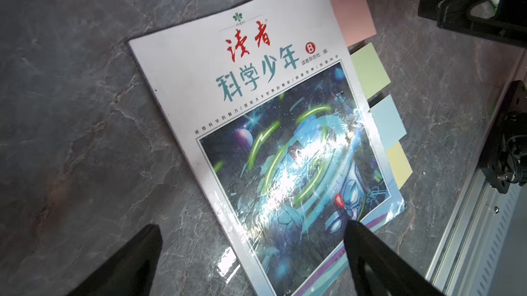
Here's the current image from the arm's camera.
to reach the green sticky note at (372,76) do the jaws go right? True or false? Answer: true
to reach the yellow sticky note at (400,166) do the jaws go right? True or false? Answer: true
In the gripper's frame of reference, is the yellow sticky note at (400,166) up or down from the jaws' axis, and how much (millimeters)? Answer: down 77 mm
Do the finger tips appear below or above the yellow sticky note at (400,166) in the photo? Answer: below
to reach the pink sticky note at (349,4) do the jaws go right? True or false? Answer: true
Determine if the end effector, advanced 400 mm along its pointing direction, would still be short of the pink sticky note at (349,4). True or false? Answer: false
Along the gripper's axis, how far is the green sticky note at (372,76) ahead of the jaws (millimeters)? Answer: 172 mm
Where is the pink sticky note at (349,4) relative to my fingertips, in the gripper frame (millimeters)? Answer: right 108 mm, up 95 mm, forward 192 mm
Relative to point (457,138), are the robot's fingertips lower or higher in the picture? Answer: lower
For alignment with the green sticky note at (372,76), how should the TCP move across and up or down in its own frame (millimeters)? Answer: right 144 mm, up 22 mm
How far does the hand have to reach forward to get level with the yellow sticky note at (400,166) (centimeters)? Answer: 13.6 cm
